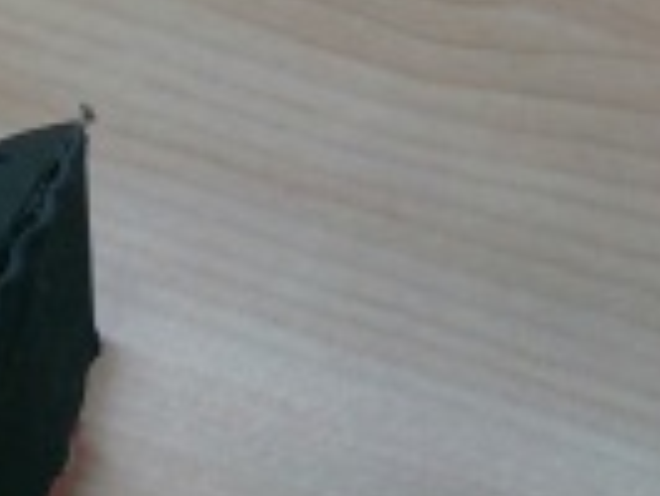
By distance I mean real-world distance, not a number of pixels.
Point (x=607, y=240) lies at a distance from point (x=394, y=52) of about 0.053 m.
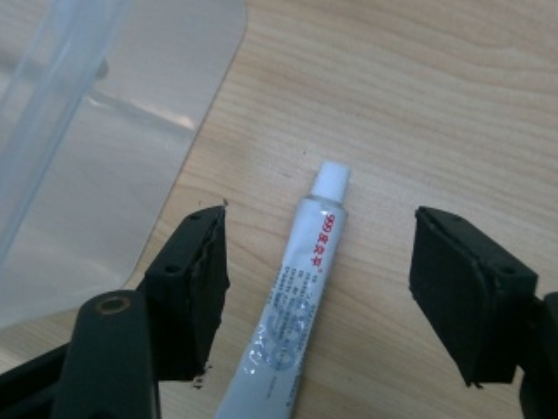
The tube located at (x=293, y=322) lies at a distance from point (x=232, y=51) of about 0.131 m.
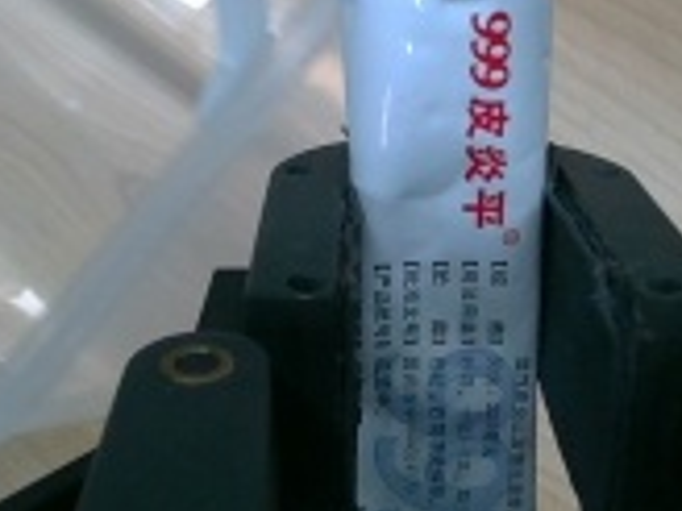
Point (x=226, y=234) lies at a distance from the tube located at (x=442, y=180) of about 0.170 m.
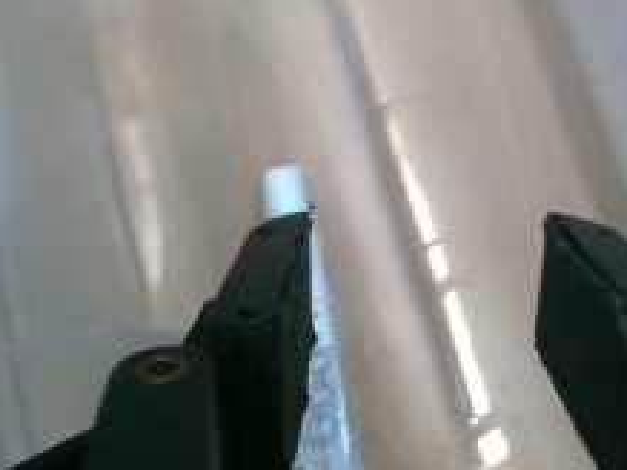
Point (x=304, y=58) lies at a distance from point (x=342, y=164) of about 0.043 m.
